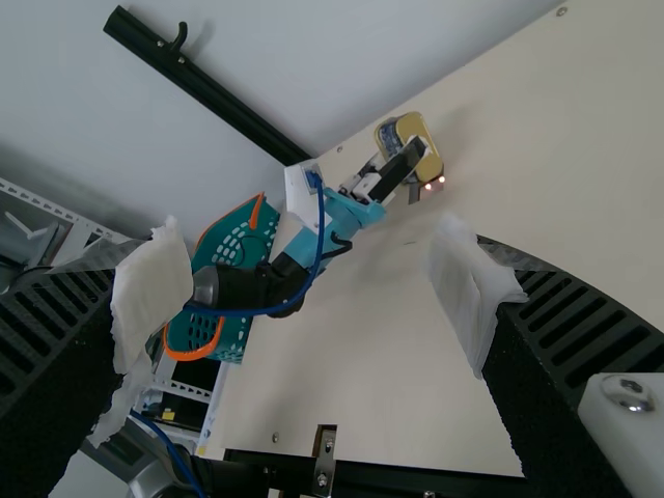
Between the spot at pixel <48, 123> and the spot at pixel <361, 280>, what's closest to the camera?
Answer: Going with the spot at pixel <361, 280>.
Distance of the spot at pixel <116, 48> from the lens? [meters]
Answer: Depth: 0.807 meters.
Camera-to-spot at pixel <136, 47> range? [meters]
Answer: Estimated at 0.749 meters.
